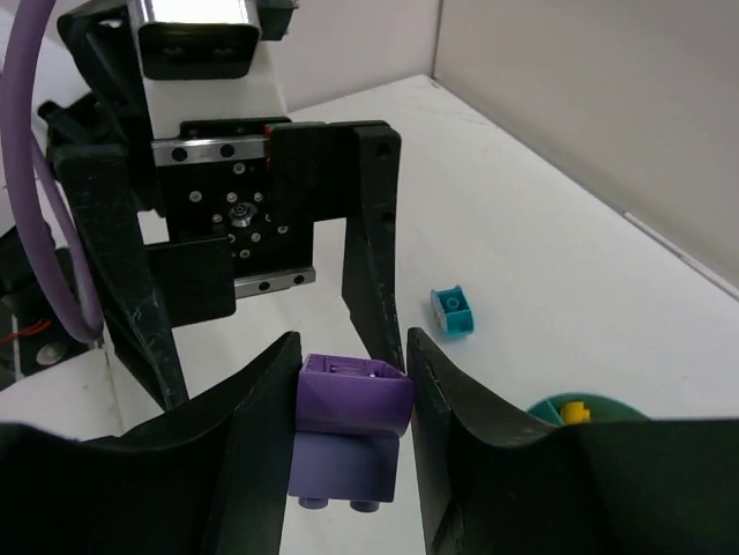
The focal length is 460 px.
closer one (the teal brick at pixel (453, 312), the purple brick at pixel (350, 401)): the purple brick
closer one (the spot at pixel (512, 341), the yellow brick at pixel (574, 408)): the yellow brick at pixel (574, 408)
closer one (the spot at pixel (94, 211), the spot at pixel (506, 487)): the spot at pixel (506, 487)
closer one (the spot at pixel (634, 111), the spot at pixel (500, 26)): the spot at pixel (634, 111)
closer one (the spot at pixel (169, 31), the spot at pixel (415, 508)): the spot at pixel (169, 31)
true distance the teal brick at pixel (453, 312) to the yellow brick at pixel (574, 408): 16.4 cm
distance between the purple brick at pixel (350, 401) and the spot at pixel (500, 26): 83.2 cm
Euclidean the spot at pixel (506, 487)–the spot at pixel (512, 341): 50.2 cm
